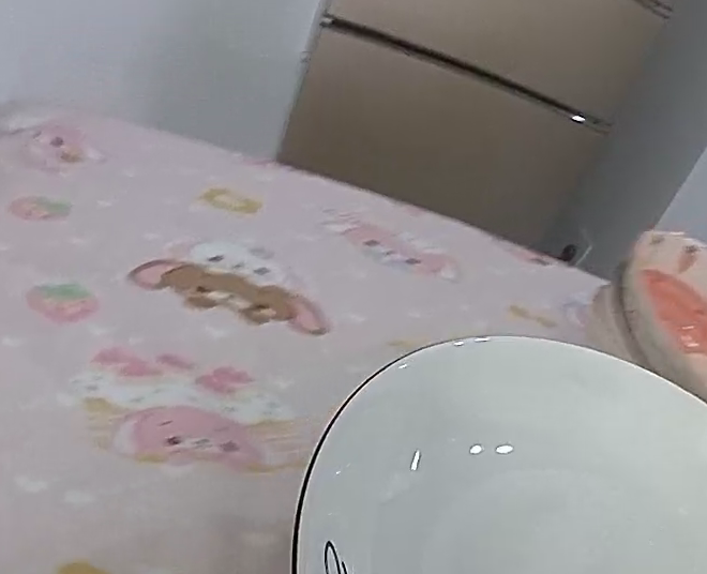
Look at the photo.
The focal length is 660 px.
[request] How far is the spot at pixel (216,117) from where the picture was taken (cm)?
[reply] about 161.8 centimeters
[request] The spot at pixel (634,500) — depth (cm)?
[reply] about 19.4 centimeters
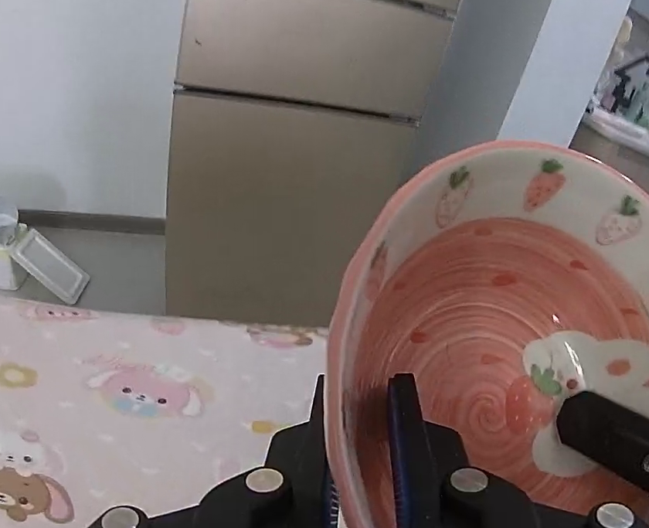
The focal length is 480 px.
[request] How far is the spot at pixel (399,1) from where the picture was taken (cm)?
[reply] about 81.2 centimeters
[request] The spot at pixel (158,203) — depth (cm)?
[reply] about 159.1 centimeters
